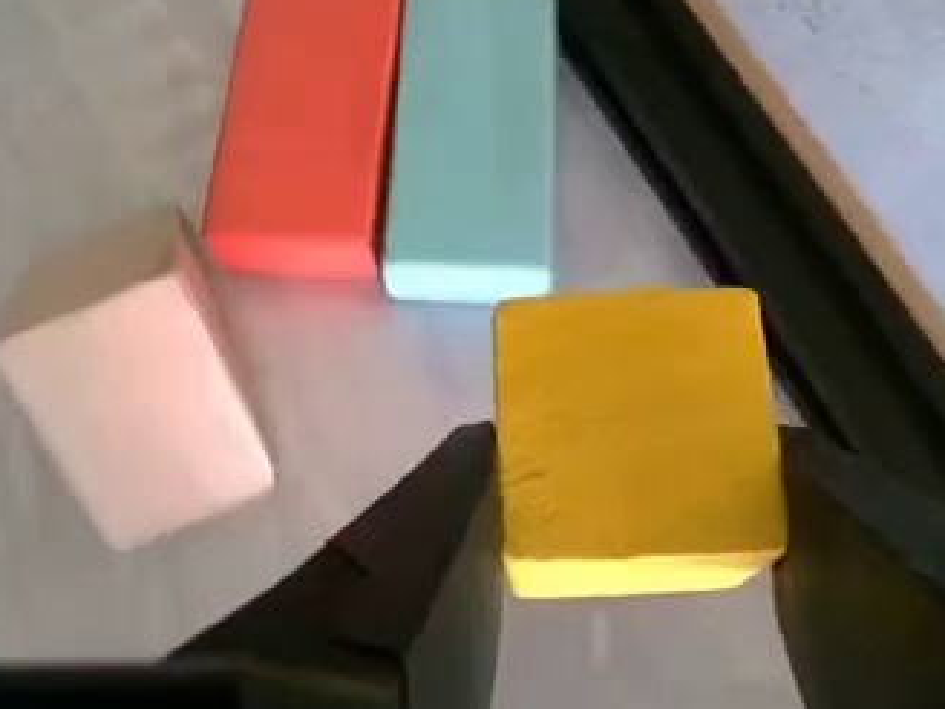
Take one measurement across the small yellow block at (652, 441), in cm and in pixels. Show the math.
Real size ≈ 3.0 cm
Edges: (495, 449), (777, 436)
Apparent size = √((777 − 495)² + (449 − 436)²) = 282 px
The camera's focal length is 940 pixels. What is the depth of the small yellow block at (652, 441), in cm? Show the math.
Depth = focal length × real size ÷ apparent size = 940 × 3.0 ÷ 282 = 10.0 cm
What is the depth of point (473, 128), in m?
0.169
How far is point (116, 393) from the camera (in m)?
0.148
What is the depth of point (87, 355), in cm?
14.4
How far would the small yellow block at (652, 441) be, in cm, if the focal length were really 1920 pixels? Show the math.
Depth = focal length × real size ÷ apparent size = 1920 × 3.0 ÷ 282 = 20.4 cm
